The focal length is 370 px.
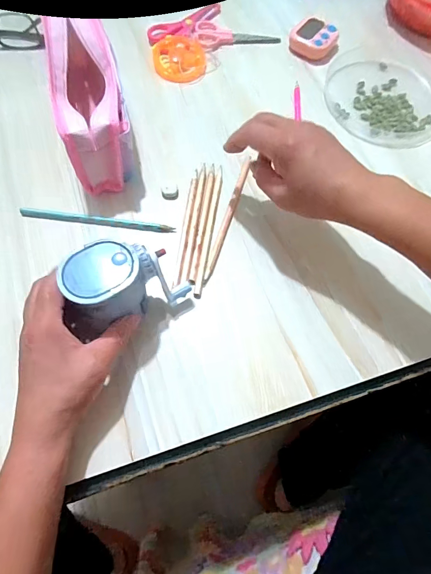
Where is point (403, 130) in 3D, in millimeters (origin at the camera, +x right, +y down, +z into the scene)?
(233, -194, 453)

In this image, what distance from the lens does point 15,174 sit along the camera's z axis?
0.402 meters

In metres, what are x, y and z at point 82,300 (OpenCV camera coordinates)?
(-0.096, 0.010, 0.264)

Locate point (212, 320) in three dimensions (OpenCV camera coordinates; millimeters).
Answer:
(-3, 32, 351)

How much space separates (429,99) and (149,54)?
1.215ft

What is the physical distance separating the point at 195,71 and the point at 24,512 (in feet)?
1.640

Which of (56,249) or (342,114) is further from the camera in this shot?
(342,114)

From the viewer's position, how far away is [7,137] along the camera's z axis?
1.391 ft

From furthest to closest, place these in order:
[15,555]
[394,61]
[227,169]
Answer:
[394,61] → [227,169] → [15,555]

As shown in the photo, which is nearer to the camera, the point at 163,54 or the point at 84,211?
the point at 84,211

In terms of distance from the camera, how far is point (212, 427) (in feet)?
1.024

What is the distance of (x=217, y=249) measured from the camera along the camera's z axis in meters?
0.375

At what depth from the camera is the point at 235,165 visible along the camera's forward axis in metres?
0.417

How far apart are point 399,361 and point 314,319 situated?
0.086 metres

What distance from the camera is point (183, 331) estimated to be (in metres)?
0.343

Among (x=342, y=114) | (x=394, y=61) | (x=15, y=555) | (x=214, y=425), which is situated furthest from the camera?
(x=394, y=61)

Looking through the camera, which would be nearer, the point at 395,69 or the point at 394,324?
the point at 394,324

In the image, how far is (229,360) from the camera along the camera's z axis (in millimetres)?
337

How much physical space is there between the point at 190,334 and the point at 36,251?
0.582 ft

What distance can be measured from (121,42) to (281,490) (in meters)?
0.793

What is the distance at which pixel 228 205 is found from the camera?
1.303ft

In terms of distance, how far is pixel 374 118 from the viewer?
0.454 m
